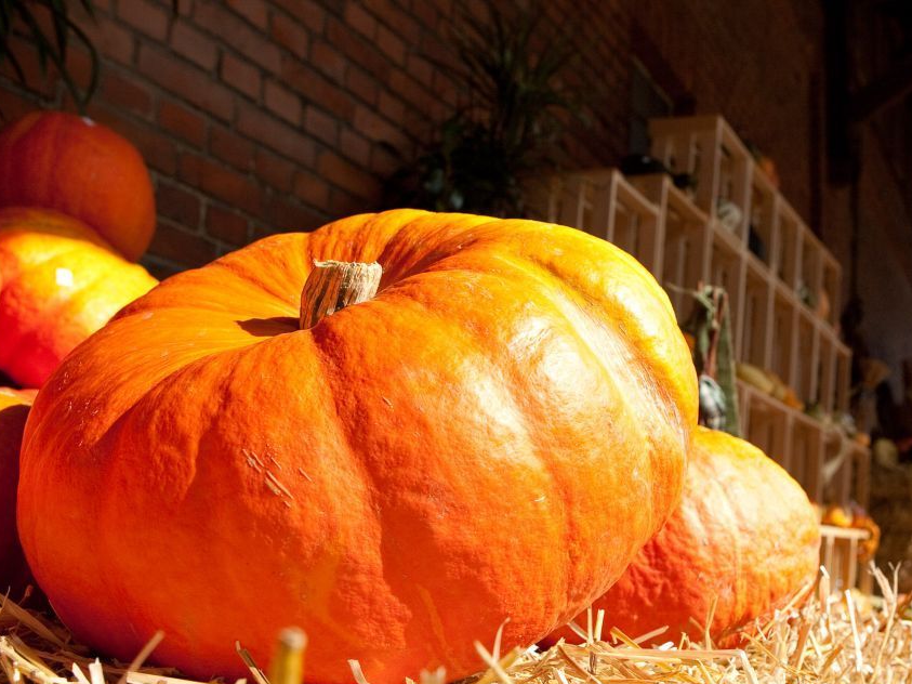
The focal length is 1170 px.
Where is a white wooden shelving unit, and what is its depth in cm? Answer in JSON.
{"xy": [751, 281], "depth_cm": 479.4}
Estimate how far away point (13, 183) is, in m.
1.809
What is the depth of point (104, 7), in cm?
220.9
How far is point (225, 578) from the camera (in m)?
1.213
